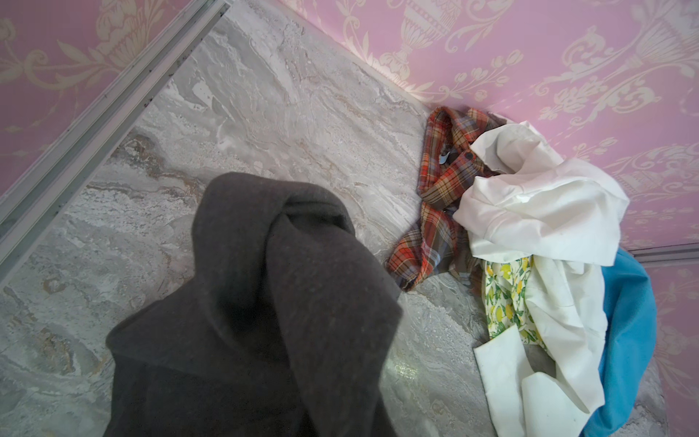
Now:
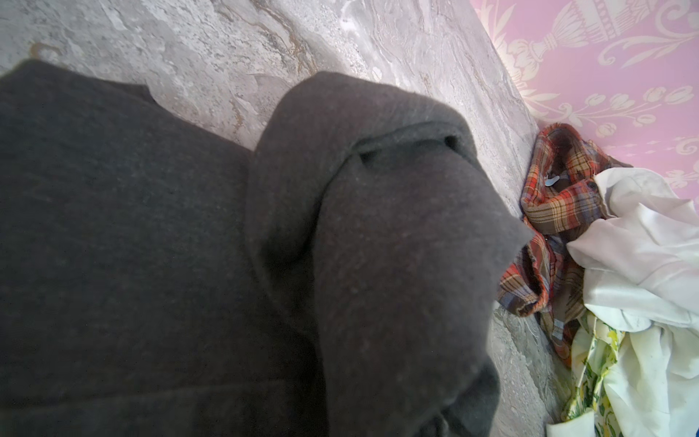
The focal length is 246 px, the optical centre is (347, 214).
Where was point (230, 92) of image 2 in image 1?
[157, 244]
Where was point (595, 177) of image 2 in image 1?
[471, 146]
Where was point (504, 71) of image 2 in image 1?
[379, 86]
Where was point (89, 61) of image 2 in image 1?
[73, 274]
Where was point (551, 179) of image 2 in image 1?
[444, 156]
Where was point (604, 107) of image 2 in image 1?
[470, 80]
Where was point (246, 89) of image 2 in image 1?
[166, 236]
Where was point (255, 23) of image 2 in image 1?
[158, 189]
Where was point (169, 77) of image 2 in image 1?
[118, 257]
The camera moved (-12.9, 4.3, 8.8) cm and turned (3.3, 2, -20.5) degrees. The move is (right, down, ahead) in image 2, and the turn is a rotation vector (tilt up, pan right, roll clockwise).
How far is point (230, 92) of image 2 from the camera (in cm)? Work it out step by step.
In image 1: (157, 244)
Lens distortion: small, but non-square pixels can throw off triangulation
Depth by eye ~ 15.5 cm
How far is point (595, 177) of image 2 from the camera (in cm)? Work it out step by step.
In image 1: (471, 146)
Lens distortion: small
Without the rotation = (471, 146) rotated by (-3.3, -2, 20.5) degrees = (472, 206)
Shift in x = 472 - 595 = -123 px
Pixels from centre = 472 - 347 = 125 px
Depth = (focal length * move right - pixels from centre * move ahead) / shift = (246 * (-12.9) - 125 * 8.8) / (-123) = (-3173.4 - 1100) / (-123) = -4273.4 / (-123) = 34.7 cm
